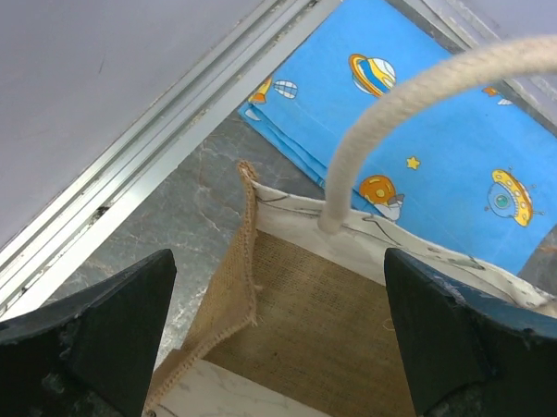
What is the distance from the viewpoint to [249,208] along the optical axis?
17.4 cm

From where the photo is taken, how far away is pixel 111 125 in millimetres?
321

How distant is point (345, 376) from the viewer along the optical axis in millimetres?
296

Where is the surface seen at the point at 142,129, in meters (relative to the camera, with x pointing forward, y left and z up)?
(0.335, 0.126, 0.073)

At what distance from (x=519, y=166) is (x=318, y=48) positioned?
218 millimetres

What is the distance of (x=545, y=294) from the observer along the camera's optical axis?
0.170 metres

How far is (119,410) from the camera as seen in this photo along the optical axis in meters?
0.100

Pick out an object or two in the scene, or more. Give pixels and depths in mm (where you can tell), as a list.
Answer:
- grey table (180, 208): 315 mm
- blue cloth (444, 165): 326 mm
- canvas bag (305, 313): 303 mm
- cream rope handle (362, 133)

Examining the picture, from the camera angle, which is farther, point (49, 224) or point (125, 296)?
point (49, 224)

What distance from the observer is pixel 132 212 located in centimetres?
31.3

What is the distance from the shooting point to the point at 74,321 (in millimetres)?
81

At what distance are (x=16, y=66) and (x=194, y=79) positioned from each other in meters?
0.158

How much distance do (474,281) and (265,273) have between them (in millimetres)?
166

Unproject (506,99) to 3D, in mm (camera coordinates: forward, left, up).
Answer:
(338, -217, 104)

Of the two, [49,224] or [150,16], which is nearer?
[150,16]

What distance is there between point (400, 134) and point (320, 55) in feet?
0.342

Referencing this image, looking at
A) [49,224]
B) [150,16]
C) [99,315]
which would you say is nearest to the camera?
[99,315]

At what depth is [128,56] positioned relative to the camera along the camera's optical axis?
0.902ft
